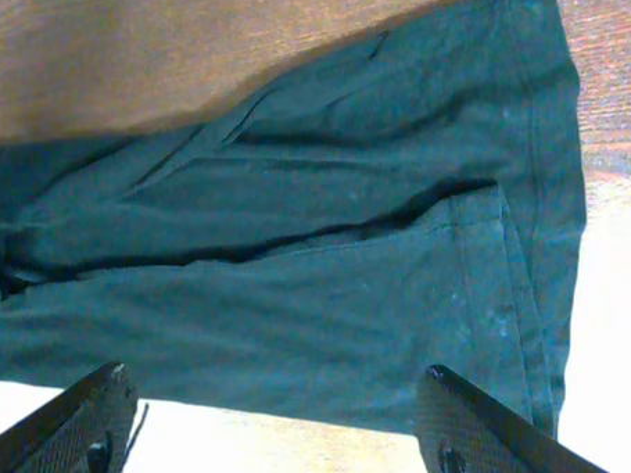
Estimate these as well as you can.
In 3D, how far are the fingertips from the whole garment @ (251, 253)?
About 7.9 inches
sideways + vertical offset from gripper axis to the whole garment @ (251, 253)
Left 0.6 inches, then down 2.7 inches
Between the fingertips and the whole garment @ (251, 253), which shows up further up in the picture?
The whole garment @ (251, 253)
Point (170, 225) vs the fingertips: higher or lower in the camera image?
Higher
